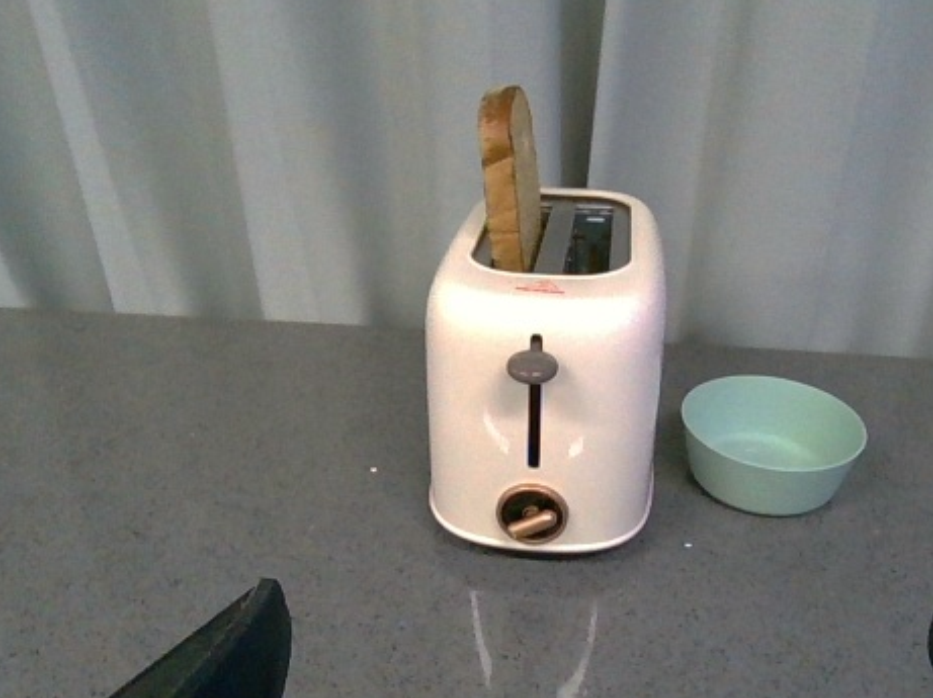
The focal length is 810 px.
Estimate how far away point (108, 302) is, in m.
0.79
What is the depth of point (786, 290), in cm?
69.9
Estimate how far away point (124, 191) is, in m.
0.69
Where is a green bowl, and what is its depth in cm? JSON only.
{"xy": [772, 444], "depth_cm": 58.1}
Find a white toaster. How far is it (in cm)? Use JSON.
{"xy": [543, 357], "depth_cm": 38.2}
